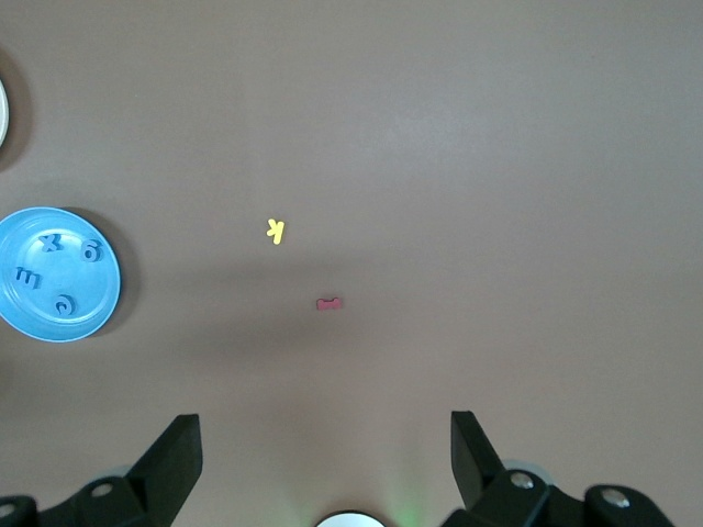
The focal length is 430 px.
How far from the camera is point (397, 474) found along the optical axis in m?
0.69

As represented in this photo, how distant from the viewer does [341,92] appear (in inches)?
22.83

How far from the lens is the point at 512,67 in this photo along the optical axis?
57.2 centimetres

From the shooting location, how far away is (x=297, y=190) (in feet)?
1.98

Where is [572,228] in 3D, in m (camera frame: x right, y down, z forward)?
(0.316, -0.053, 0.610)

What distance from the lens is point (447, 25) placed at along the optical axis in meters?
0.56

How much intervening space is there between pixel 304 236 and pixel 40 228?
0.38 metres

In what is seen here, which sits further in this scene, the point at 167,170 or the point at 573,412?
the point at 573,412

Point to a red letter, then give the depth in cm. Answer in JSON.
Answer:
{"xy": [328, 303], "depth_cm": 63.0}

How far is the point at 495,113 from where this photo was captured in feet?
1.91

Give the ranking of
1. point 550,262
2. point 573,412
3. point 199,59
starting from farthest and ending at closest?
point 573,412 → point 550,262 → point 199,59

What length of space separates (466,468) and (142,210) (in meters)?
0.61

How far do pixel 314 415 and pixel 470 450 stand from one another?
0.58 meters

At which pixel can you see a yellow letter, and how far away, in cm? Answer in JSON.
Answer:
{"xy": [276, 231], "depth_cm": 61.0}

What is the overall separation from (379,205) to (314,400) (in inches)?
12.44

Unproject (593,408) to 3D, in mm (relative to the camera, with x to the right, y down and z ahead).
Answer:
(376, 226, 661)

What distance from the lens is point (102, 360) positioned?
65.5cm

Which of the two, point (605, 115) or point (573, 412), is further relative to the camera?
point (573, 412)

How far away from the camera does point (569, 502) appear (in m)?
0.10
